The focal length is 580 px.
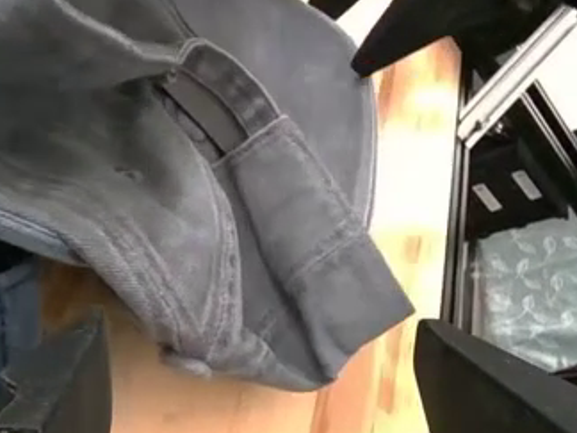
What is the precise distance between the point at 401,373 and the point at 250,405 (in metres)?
0.12

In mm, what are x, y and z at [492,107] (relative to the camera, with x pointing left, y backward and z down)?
(-171, -501, -91)

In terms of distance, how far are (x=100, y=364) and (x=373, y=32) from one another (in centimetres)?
20.6

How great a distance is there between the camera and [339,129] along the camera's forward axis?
0.851ft

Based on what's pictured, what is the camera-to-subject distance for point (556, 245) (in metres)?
2.41

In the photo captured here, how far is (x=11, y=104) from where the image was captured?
14.7 centimetres

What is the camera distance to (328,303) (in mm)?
217

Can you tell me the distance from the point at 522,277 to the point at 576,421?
2575mm

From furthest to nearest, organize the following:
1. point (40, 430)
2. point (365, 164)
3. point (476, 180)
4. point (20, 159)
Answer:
point (476, 180)
point (365, 164)
point (20, 159)
point (40, 430)

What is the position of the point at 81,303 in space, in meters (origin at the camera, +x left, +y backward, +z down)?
(0.072, -0.195, 0.030)

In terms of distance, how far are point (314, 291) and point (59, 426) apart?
15.2cm

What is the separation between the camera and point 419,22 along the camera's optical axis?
9.92 inches

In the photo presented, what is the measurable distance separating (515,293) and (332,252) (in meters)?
2.43

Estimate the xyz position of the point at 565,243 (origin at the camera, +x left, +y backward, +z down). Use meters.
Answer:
(-1.110, -2.383, 0.110)

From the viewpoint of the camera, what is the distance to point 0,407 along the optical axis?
6.7 cm

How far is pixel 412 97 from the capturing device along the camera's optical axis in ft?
1.47

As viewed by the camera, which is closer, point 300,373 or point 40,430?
point 40,430

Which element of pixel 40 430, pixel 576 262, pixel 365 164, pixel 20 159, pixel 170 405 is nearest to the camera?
pixel 40 430

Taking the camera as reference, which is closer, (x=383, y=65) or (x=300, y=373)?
(x=300, y=373)

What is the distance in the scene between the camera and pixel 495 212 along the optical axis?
2.227ft

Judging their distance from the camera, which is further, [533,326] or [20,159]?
[533,326]

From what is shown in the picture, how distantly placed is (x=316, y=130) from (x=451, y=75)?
30.4cm

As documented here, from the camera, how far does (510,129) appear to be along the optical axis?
0.60m
